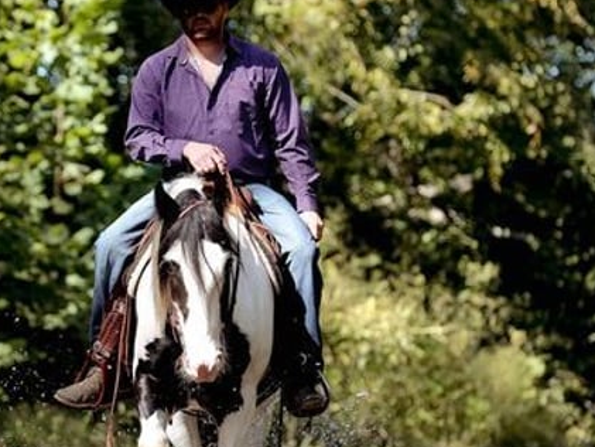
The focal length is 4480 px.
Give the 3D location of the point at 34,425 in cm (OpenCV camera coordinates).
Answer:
(-268, 206, 4574)

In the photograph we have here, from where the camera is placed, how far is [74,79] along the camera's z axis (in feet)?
149

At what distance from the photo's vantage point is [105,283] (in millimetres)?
21380

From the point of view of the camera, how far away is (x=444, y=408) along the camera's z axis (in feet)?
163

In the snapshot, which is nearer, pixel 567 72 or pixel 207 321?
pixel 207 321

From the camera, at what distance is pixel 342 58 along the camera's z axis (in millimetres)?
45247

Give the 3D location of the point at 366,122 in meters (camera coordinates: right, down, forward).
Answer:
(0.71, -1.03, 45.87)

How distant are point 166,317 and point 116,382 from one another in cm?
124

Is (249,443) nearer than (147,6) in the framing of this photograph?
Yes

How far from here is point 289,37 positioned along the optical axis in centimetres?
4568

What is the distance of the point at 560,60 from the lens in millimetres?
46021

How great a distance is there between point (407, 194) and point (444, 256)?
0.86 m

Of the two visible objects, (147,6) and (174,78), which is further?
(147,6)

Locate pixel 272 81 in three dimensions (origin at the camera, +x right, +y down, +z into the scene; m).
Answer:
(-0.12, -0.68, 21.49)

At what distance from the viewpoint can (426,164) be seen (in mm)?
47652

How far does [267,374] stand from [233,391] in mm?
1106

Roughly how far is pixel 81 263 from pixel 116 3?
10.2 feet

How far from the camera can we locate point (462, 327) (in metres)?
51.7

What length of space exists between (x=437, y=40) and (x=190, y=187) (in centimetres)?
2637

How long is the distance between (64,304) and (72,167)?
6.88 ft

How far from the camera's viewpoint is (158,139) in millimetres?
21031
